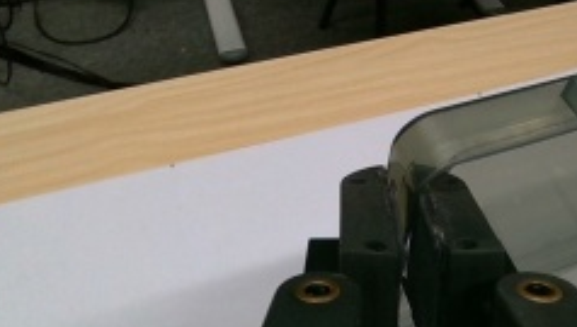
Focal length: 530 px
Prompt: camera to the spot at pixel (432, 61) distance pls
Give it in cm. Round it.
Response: It's roughly 40cm from the lens.

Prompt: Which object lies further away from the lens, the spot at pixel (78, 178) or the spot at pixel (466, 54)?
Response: The spot at pixel (466, 54) is deeper.

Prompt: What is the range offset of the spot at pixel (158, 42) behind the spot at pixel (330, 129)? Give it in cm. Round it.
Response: I'd say 112cm.

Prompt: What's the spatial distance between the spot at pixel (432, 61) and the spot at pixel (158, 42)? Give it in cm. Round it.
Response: 116cm or so.

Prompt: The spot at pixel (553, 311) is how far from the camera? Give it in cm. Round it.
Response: 6cm or so.

